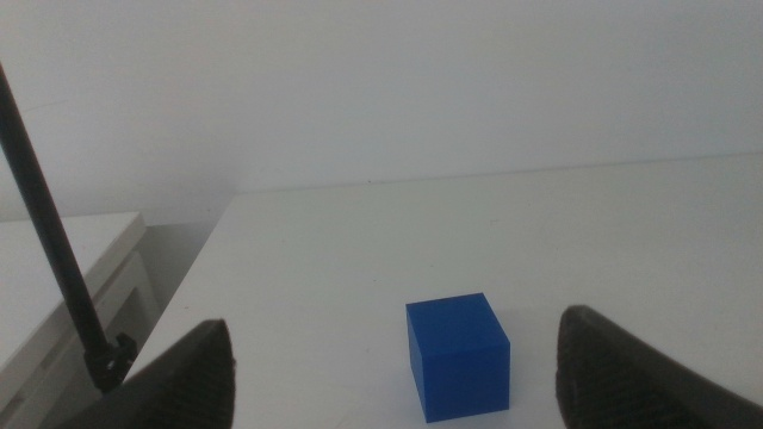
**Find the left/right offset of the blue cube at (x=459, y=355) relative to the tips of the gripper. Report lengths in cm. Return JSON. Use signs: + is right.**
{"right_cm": 3.8}

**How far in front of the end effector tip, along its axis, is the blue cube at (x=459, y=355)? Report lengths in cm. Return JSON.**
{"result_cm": 14.2}

